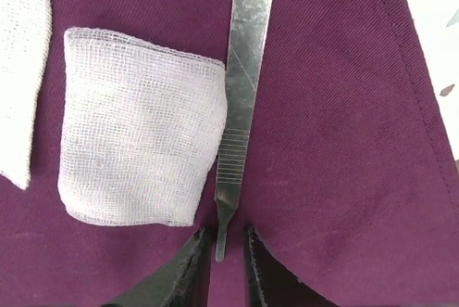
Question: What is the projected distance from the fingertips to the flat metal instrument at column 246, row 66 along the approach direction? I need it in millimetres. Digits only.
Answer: 16

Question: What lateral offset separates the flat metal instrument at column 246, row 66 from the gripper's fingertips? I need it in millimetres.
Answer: 8 right

